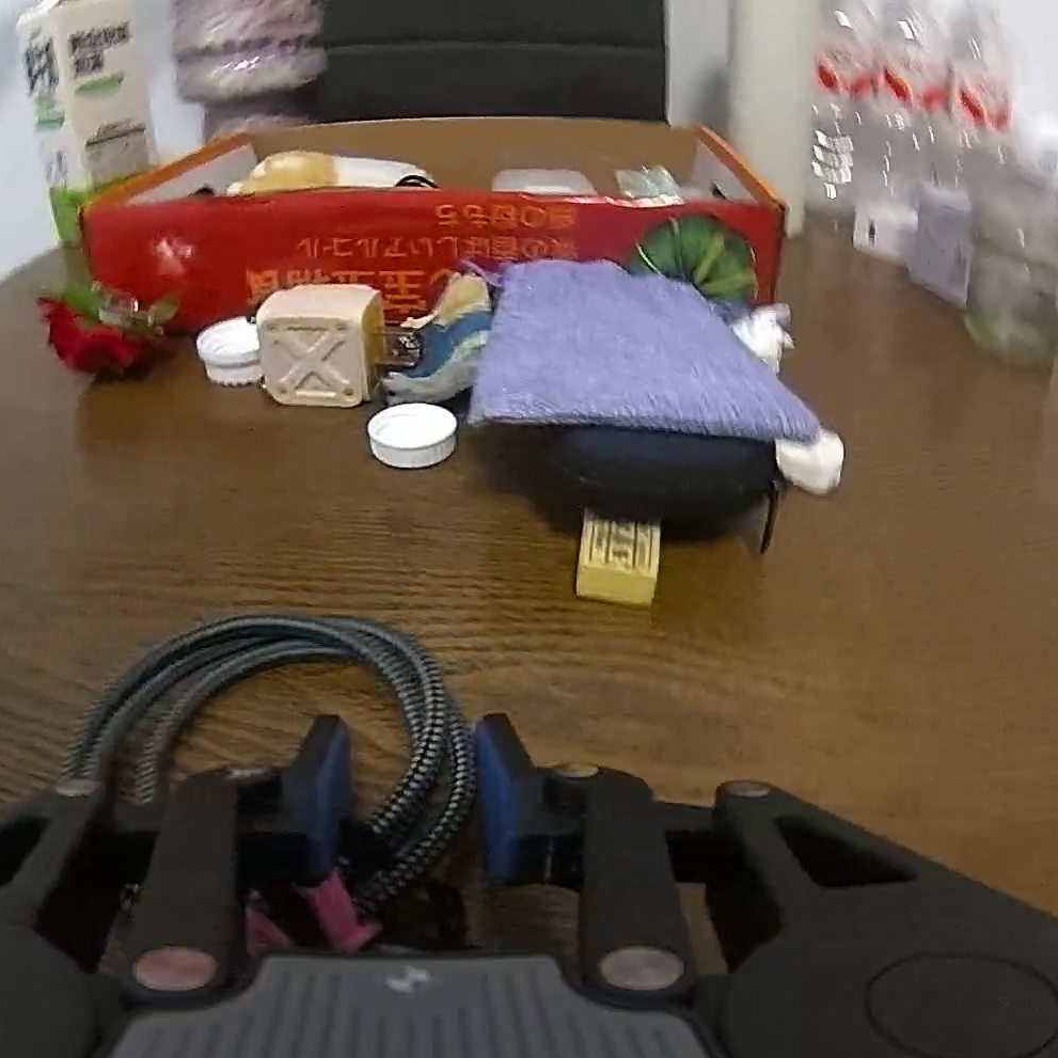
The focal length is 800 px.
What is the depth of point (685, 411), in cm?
20.1
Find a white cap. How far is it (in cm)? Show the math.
Pixel: (412, 436)
Opposite edges: (367, 436), (456, 436)
Apparent span = 456 - 367 = 89 px
Real span ≈ 3.0 cm
Depth = focal length · real span / apparent span = 800 · 3.0 / 89 = 27.0 cm
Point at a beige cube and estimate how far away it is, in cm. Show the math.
Pixel: (319, 361)
Opposite edges: (258, 346), (383, 346)
Apparent span = 383 - 258 = 125 px
Real span ≈ 4.8 cm
Depth = focal length · real span / apparent span = 800 · 4.8 / 125 = 30.7 cm
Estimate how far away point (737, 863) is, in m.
0.077
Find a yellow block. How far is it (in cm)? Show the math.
Pixel: (618, 558)
Opposite edges: (611, 604), (625, 521)
Apparent span = √((625 - 611)² + (604 - 521)²) = 84 px
Real span ≈ 2.3 cm
Depth = focal length · real span / apparent span = 800 · 2.3 / 84 = 21.9 cm
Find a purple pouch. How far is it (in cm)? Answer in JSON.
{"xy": [624, 366], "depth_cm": 22.4}
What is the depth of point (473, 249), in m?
0.317
